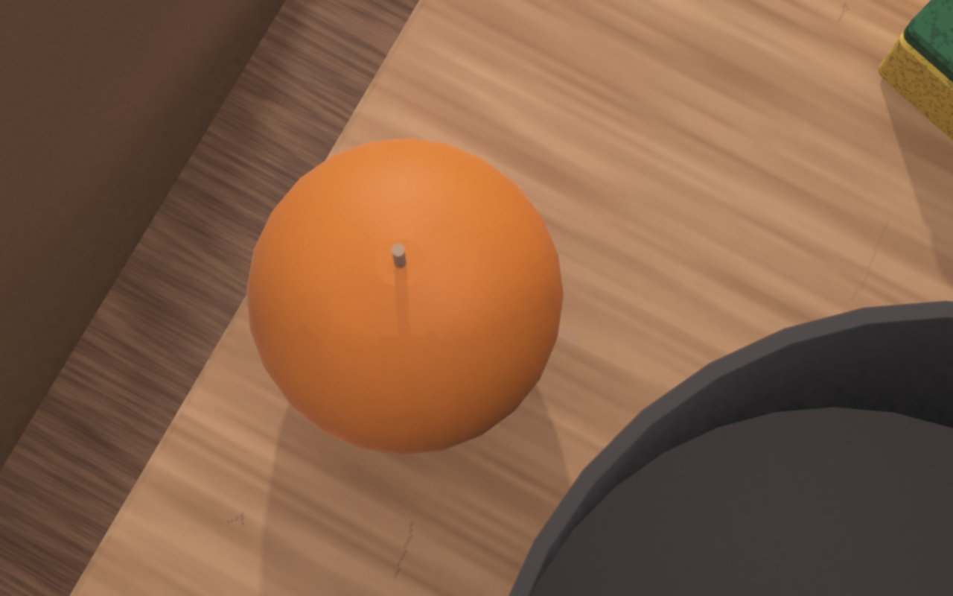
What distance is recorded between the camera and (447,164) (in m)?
0.338

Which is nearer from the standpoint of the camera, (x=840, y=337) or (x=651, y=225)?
(x=840, y=337)

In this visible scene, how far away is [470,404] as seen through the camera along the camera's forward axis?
33.4 centimetres

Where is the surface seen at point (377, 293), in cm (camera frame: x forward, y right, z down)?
(32.4, -2.0, -0.1)

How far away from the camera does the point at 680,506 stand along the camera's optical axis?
373mm

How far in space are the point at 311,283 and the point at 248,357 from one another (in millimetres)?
62

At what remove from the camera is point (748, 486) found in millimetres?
375

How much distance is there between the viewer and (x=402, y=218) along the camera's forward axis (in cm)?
32.8

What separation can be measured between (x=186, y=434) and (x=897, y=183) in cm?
18.0

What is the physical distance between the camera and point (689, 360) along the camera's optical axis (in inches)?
15.15

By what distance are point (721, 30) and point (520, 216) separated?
0.095 m

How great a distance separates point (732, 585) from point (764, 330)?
0.061 metres

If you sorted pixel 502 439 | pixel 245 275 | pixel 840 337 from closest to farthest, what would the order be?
pixel 840 337
pixel 502 439
pixel 245 275

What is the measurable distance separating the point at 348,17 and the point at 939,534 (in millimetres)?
1000

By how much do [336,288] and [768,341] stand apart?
88 mm

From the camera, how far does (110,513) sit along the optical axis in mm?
1224

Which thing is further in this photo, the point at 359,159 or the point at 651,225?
the point at 651,225

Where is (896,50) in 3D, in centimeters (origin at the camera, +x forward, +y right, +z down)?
(38.3, 9.8, -5.8)

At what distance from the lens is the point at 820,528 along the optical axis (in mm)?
373

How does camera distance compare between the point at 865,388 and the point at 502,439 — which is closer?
the point at 865,388

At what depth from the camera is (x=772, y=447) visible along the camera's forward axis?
377 mm

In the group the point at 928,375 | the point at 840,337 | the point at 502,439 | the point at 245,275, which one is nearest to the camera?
the point at 840,337

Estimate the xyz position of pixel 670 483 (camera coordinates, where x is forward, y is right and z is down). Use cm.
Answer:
(37.5, 4.4, 4.3)
